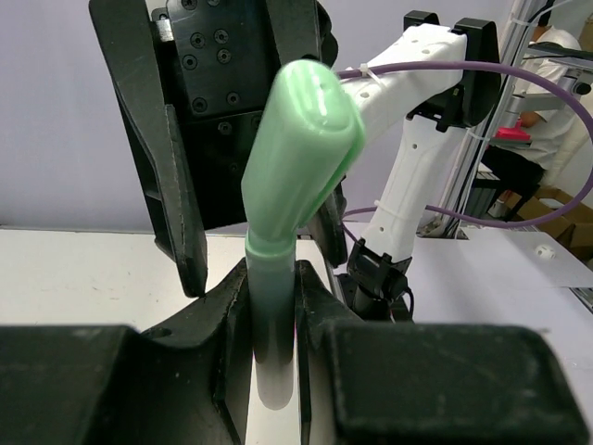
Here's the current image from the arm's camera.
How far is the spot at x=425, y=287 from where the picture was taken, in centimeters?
Approx. 69.5 cm
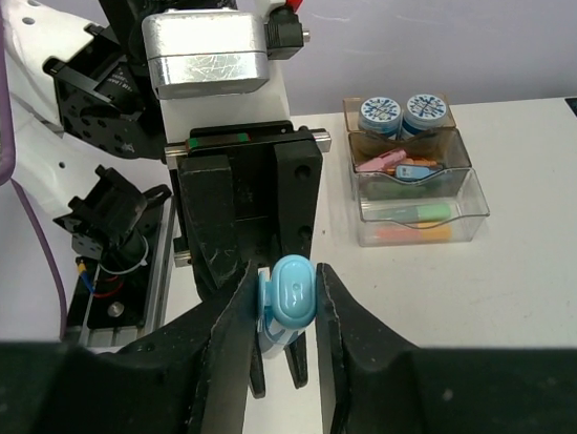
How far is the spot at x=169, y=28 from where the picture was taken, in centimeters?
Approx. 14.1 cm
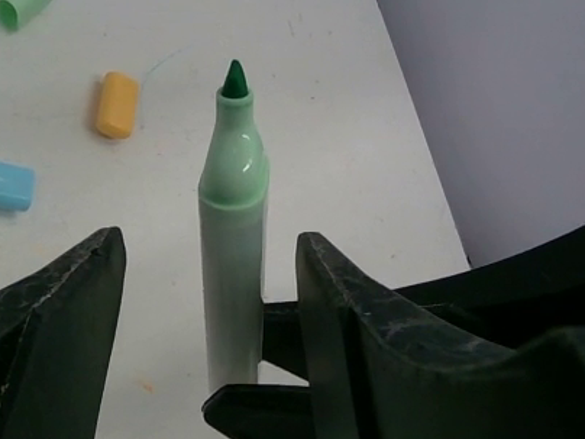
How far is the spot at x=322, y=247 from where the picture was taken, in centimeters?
Approx. 13.0 cm
